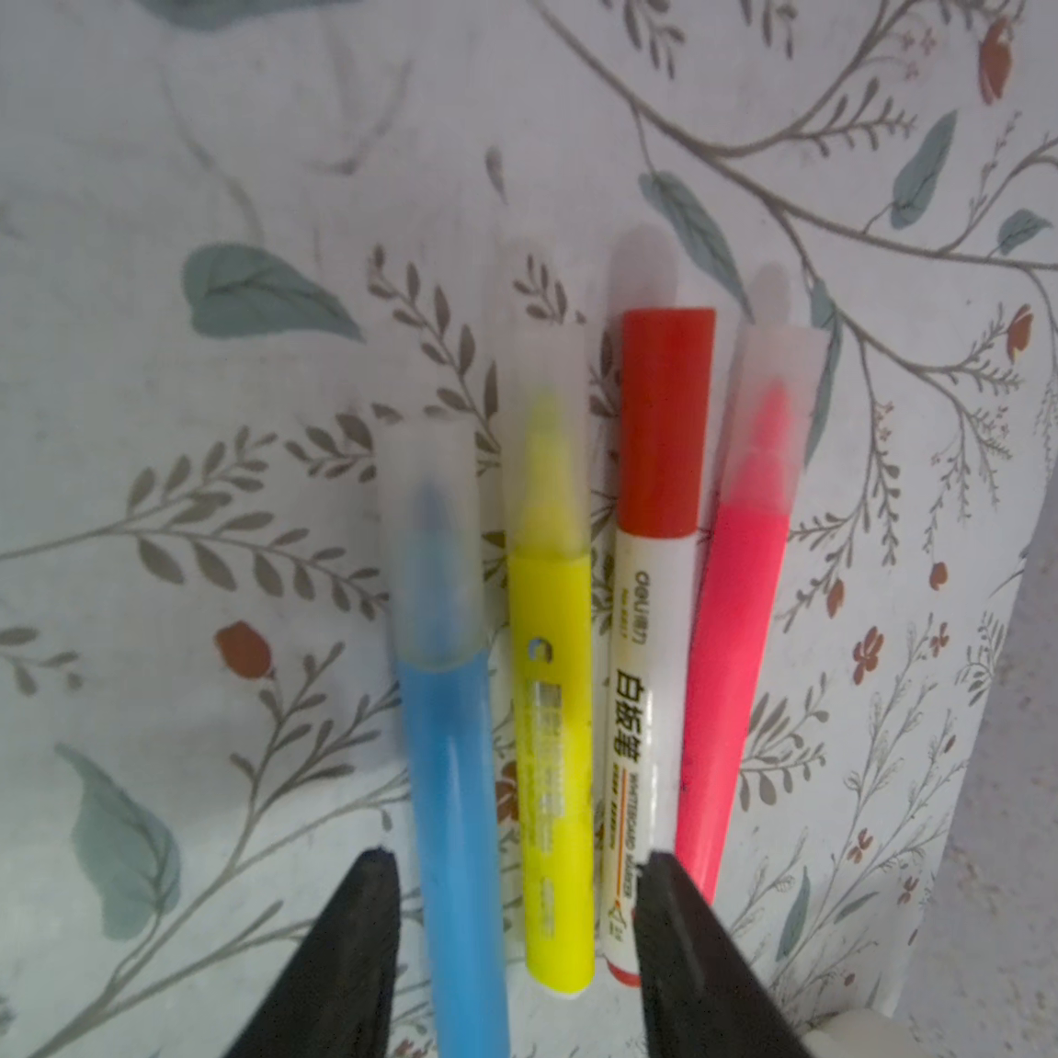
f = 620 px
Q: Moving the blue pen near (436,626) toward the red pen cap near (668,338): is that a move to the left or to the right in this view?
A: Right
Q: To land on the pink pen near (779,354), should the blue pen near (436,626) move up or down on screen?
A: Up
Q: In the camera's frame, what displacement brings the frosted cap near (429,484) to where the red pen cap near (668,338) is? Give left/right, up/down and forward/back.
A: Right 3.9 centimeters, up 2.4 centimeters, forward 1.1 centimeters
Q: From this view, does the red pen cap near (668,338) appear narrower than 3 centimeters? Reply YES or NO.
A: YES
Q: Which way must the pink pen near (779,354) move to be centred horizontally in the photo, right or left?
A: Left
